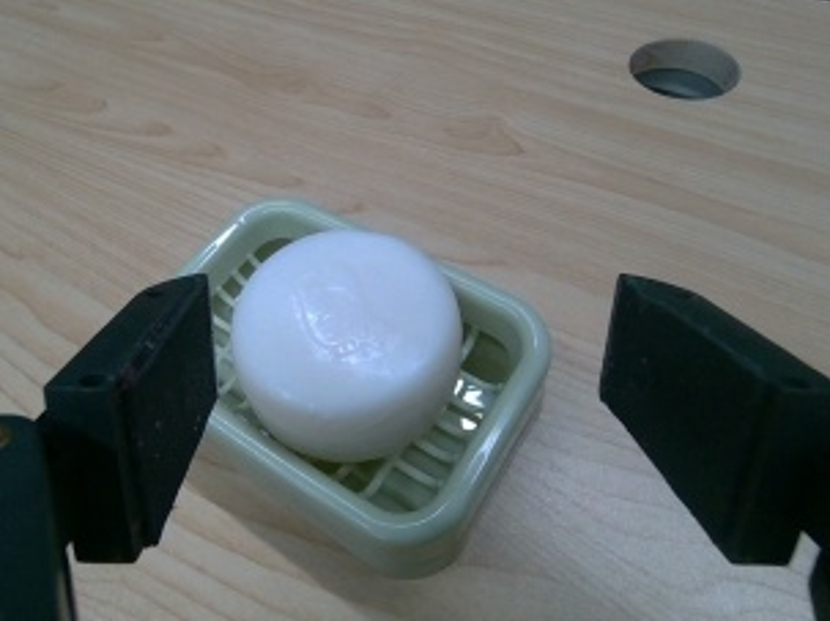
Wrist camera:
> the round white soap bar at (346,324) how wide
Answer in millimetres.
61 mm
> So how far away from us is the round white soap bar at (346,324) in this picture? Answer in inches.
6.3 in
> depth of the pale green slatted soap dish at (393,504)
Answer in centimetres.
15.9 cm
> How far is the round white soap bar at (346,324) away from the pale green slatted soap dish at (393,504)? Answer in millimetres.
50 mm
